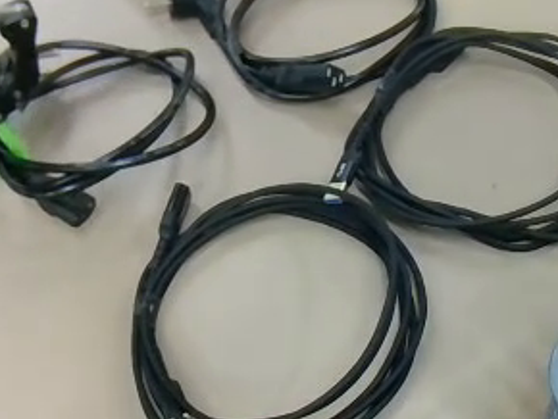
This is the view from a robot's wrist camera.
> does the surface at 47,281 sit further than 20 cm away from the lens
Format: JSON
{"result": true}
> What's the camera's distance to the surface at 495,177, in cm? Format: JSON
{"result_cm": 41.2}
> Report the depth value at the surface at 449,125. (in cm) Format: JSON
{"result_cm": 43.9}
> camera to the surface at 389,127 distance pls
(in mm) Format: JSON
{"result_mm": 446}
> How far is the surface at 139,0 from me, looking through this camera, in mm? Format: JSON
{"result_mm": 566}
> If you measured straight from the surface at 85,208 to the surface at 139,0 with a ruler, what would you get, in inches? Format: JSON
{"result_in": 8.3}
